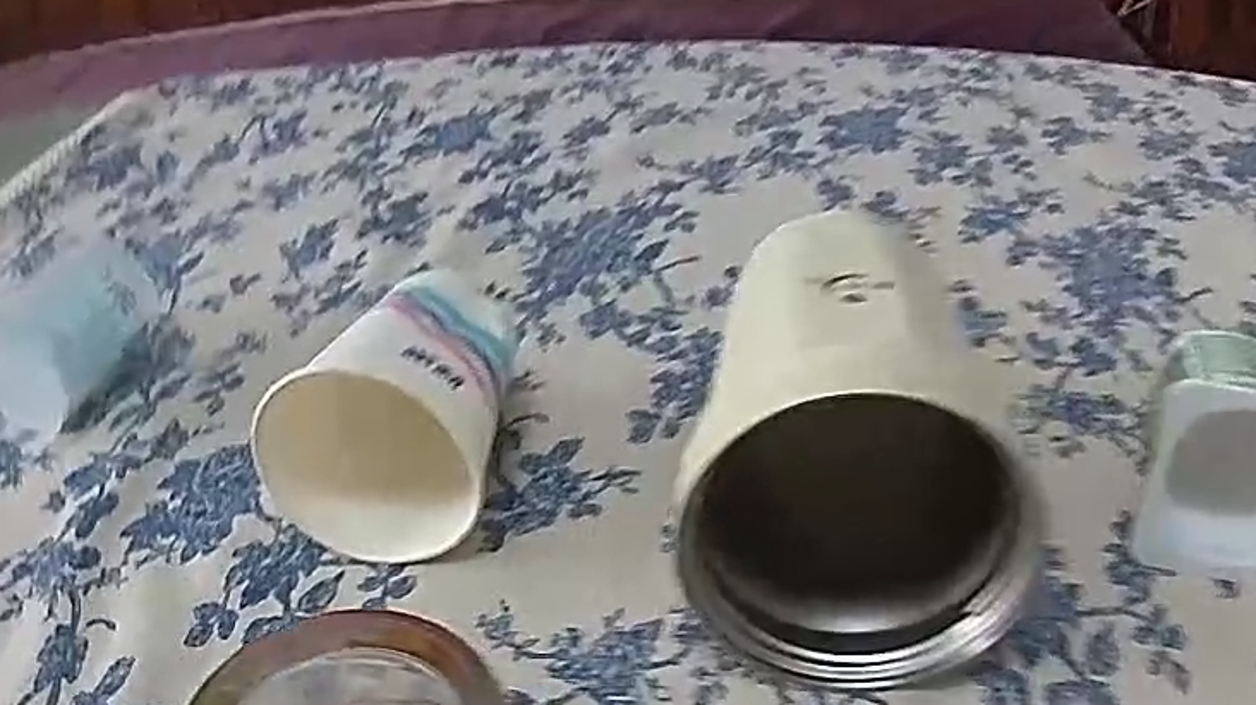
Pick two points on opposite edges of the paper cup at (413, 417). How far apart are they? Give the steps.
True span ≈ 7.0 cm
Edge pixels: (265, 392), (500, 432)
Span in the image = √((500 − 265)² + (432 − 392)²) = 238 px
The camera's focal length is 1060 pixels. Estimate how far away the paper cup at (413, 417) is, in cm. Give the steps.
Distance = focal length × true span / span in the image = 1060 × 7.0 / 238 = 31.2 cm
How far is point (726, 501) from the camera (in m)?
0.260
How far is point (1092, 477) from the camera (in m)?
0.305
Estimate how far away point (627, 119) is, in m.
0.569
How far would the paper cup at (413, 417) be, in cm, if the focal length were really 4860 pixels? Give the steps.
Distance = focal length × true span / span in the image = 4860 × 7.0 / 238 = 142.9 cm
